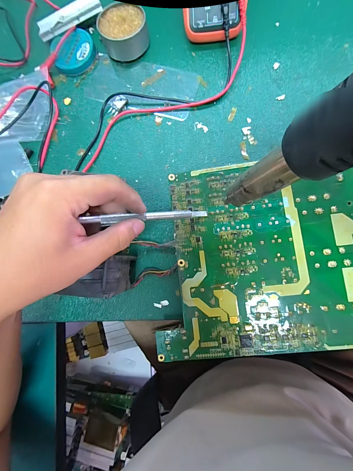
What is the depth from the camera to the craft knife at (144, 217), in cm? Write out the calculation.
Opposite edges: (79, 222), (206, 212)
Real size parallel to the image plane ≈ 11.9 cm
Size in pixels = √((206 − 79)² + (222 − 212)²) = 127 px
Focal length ≈ 210 px
Distance = focal length × real size ÷ size in pixels = 210 × 11.9 ÷ 127 = 19.7 cm
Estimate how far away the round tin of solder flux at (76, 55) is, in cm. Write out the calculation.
Opposite edges: (54, 65), (95, 44)
Real size parallel to the image plane ≈ 6.5 cm
Size in pixels = √((95 − 54)² + (65 − 44)²) = 46 px
Distance = focal length × real size ÷ size in pixels = 210 × 6.5 ÷ 46 = 29.7 cm
